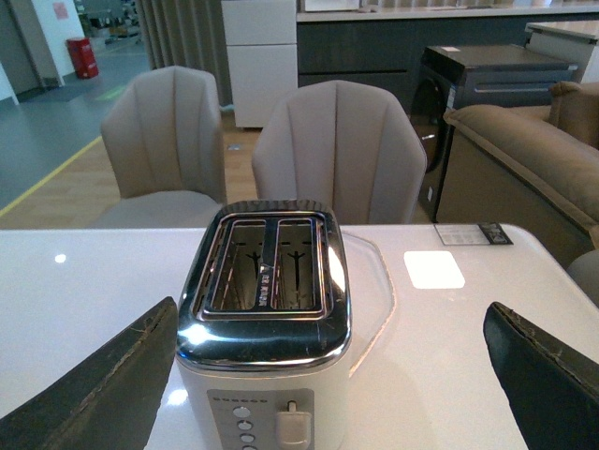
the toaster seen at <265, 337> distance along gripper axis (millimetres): 134
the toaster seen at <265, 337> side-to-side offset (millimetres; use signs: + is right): -35
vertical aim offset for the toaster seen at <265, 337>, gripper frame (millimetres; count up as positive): -148
